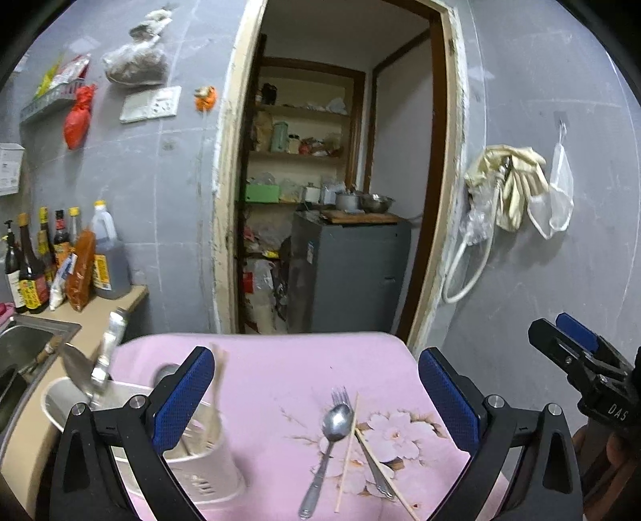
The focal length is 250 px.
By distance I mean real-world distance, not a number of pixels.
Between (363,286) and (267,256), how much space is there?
0.865 metres

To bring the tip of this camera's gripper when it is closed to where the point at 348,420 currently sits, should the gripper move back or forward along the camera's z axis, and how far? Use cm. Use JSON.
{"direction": "forward", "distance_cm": 15.7}

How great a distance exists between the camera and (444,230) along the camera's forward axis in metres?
0.757

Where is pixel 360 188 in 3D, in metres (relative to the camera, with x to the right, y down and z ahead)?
(0.335, -0.708, 1.805)

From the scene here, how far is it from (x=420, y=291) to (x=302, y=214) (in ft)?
2.675

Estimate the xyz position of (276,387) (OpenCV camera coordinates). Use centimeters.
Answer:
(-6.1, 16.1, 34.2)

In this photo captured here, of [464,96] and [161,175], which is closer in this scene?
[161,175]

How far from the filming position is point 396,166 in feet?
4.333

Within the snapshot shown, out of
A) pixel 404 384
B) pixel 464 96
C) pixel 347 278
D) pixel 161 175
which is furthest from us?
pixel 347 278

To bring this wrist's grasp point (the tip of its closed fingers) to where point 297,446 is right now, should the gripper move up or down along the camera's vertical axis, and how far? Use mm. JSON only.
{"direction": "down", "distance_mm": 172}

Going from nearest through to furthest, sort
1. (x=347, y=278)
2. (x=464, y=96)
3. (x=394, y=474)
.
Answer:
(x=394, y=474) → (x=464, y=96) → (x=347, y=278)

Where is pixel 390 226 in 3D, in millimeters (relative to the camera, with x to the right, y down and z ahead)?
(351, -253, 1129)

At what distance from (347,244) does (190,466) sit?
3.387 feet

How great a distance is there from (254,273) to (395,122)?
1346mm

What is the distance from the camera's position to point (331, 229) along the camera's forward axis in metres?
1.037

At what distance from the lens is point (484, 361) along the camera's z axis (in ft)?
2.255

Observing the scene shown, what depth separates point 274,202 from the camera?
171.3 centimetres

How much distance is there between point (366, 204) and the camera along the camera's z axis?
123.1cm

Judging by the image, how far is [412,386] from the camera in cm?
36.1

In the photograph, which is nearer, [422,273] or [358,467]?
[358,467]

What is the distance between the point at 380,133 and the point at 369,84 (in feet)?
1.783

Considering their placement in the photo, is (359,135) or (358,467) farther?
(359,135)

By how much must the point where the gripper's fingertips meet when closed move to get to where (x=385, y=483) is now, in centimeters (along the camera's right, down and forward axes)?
(7.9, 20.0, 7.3)

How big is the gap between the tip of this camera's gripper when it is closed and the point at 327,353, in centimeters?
30.2

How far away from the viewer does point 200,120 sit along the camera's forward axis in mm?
472

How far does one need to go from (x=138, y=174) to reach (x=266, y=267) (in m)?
1.201

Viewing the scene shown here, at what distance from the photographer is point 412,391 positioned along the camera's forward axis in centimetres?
35.1
